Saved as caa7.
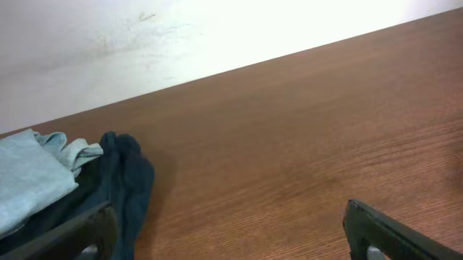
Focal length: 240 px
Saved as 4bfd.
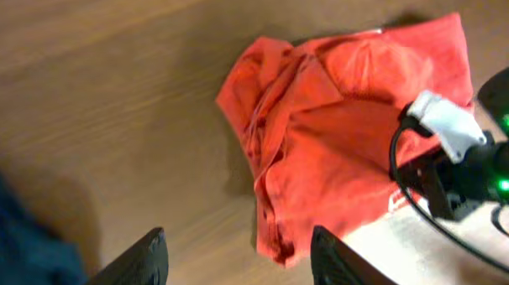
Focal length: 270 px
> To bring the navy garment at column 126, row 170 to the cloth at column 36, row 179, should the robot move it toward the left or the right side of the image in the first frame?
Left.
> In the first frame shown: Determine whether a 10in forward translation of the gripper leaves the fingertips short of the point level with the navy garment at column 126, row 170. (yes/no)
No.
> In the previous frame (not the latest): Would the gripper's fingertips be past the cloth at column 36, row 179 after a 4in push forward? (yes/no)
No.
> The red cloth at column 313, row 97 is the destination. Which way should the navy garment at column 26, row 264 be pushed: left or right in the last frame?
Right.
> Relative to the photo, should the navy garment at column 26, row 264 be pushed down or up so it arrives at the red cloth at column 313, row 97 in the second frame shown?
Up.
